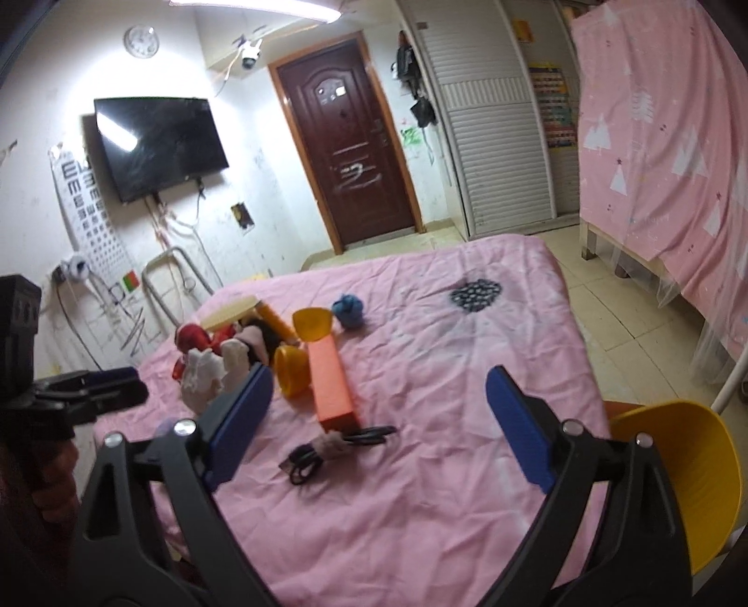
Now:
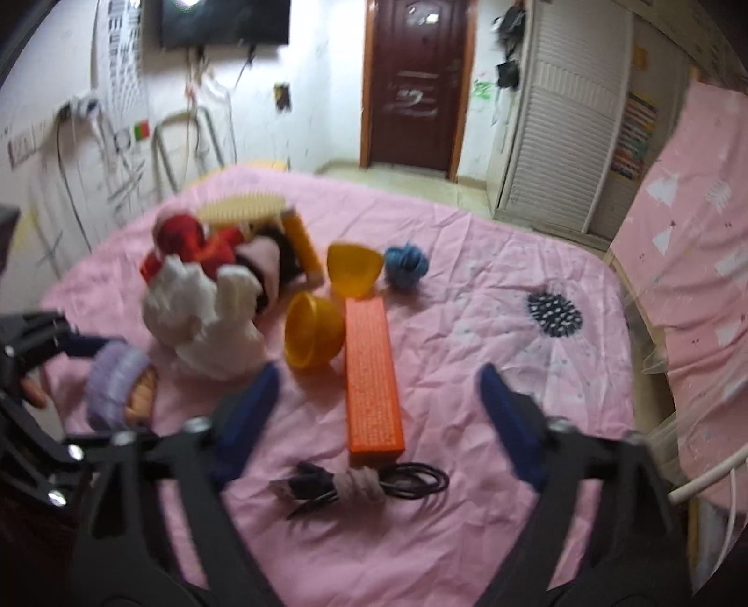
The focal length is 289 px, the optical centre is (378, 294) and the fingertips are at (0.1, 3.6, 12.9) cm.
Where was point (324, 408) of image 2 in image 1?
[310, 414]
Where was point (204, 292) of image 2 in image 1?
[217, 363]
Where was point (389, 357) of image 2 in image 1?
[340, 366]
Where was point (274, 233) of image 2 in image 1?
[255, 321]
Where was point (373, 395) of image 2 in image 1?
[330, 388]
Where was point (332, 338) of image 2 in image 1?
[301, 368]
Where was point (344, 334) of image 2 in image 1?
[308, 362]
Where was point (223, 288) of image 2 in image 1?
[226, 353]
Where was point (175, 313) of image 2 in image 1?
[202, 380]
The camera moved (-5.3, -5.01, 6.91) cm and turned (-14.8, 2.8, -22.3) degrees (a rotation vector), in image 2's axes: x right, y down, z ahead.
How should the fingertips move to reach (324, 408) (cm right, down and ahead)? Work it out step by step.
Match in image 1: (310, 414)
Lens distortion: small
With the camera's turn undone = (310, 414) rotated by (14.8, -2.8, 22.3) degrees = (274, 301)
Shift in y = 301 - 408 = -107 px
Pixels from centre = 301 - 294 = 7 px
Depth = (focal length · move down - pixels from centre · move ahead) / shift = (289 · (-5.01) - 7 · 6.91) / (-107) = (-1447.89 - 48.37) / (-107) = -1496.26 / (-107) = 14.0 cm
Right of the camera ≈ -2.8 cm
Down from the camera ≈ 5.9 cm
Offset = (right, down, depth) - fingertips = (-2.8, 5.9, 14.0) - (0.1, 3.6, 12.9) = (-2.9, 2.3, 1.1) cm
Between the fingers? no
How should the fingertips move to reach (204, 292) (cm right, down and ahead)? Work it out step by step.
Match in image 1: (217, 363)
Lens distortion: noticeable, but triangulation still works here
With the camera's turn undone = (217, 363) rotated by (14.8, -2.8, 22.3) degrees = (198, 219)
Shift in y = 219 - 292 = -73 px
Pixels from centre = 219 - 294 = -75 px
Depth = (focal length · move down - pixels from centre · move ahead) / shift = (289 · (-5.01) - (-75) · 6.91) / (-73) = (-1447.89 - (-518.25)) / (-73) = -929.64 / (-73) = 12.7 cm
Right of the camera ≈ -8.8 cm
Down from the camera ≈ -0.1 cm
Offset = (right, down, depth) - fingertips = (-8.8, -0.1, 12.7) - (0.1, 3.6, 12.9) = (-8.9, -3.7, -0.2) cm
Between the fingers? no
